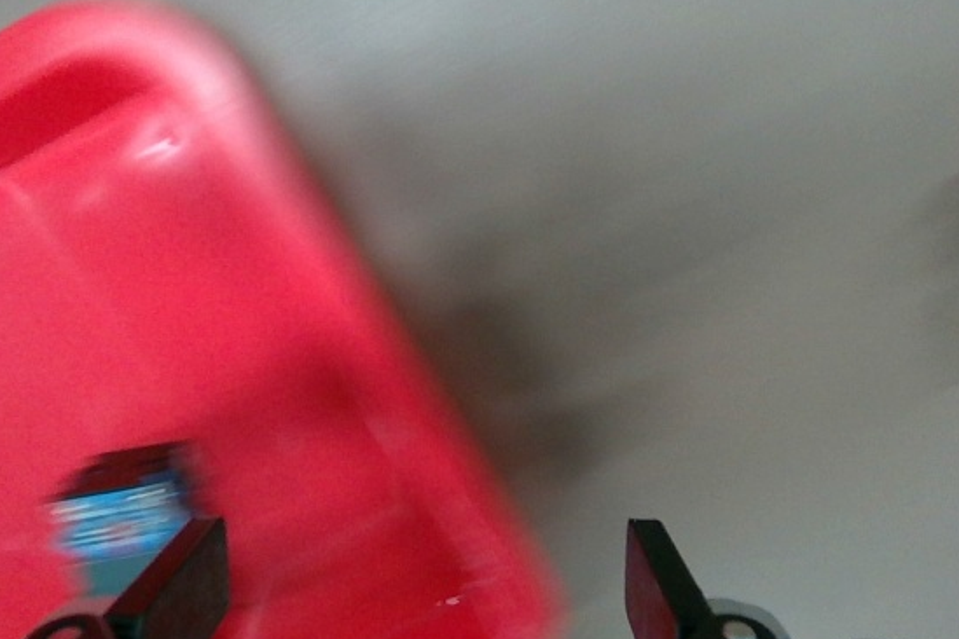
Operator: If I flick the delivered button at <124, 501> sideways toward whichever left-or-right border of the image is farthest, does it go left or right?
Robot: Right
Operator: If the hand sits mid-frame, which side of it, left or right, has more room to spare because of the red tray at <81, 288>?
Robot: Right
